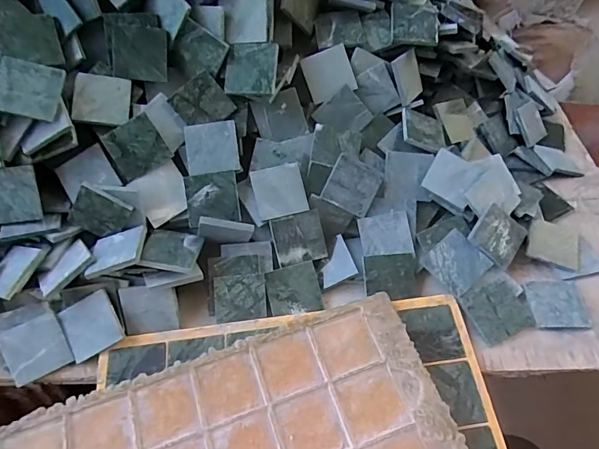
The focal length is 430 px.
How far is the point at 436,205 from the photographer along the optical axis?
43.9 cm

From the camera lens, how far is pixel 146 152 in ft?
1.30

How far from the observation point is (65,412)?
34.4 centimetres

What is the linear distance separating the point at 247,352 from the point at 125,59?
287mm

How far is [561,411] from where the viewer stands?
2.767 feet

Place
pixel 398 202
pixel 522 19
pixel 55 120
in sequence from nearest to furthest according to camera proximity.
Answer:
pixel 55 120
pixel 398 202
pixel 522 19

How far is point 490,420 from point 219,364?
0.23 meters

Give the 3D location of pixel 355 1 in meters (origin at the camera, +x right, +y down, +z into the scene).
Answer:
(0.058, -0.229, 0.447)

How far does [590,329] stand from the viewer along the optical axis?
38.9cm

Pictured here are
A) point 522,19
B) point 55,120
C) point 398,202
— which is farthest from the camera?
point 522,19

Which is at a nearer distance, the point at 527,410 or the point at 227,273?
the point at 227,273

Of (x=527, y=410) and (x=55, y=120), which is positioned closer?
(x=55, y=120)

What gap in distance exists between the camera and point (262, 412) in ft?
1.14

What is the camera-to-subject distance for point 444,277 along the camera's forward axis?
1.332 feet

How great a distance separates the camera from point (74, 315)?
38.2 cm

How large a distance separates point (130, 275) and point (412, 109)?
1.065ft

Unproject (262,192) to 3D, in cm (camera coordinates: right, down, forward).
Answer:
(-3.5, -3.0, 41.0)

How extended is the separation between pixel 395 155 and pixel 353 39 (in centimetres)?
12.7

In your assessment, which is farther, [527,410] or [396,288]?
[527,410]

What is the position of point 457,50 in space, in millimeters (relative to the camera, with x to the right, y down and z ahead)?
(170, -188, 468)

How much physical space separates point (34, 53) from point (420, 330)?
1.362ft

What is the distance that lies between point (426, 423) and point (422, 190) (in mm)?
215

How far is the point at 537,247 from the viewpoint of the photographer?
0.43 metres
